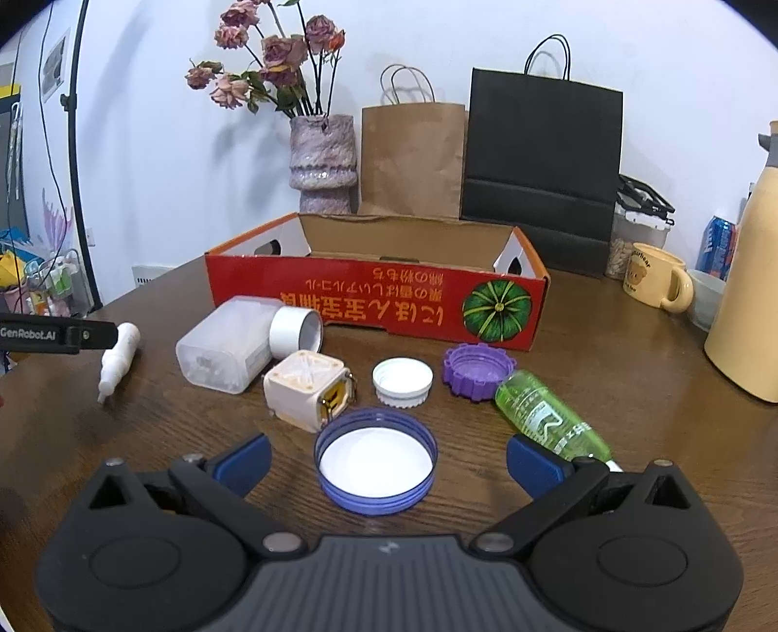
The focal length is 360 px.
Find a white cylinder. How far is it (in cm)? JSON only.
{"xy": [295, 327], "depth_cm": 26.1}
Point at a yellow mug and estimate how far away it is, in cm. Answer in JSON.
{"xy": [657, 279], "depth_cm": 42.1}
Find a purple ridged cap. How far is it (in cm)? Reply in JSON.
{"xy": [474, 369], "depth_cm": 25.4}
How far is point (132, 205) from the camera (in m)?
0.967
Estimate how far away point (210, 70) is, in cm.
51.0
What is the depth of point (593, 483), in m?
0.073
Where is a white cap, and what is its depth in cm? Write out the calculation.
Pixel: (401, 380)
Endpoints: (373, 382), (432, 382)
Span in the image = 432 - 373 = 59 px
True span ~ 4.0 cm
Depth = focal length * true span / span in the image = 360 * 4.0 / 59 = 24.4 cm
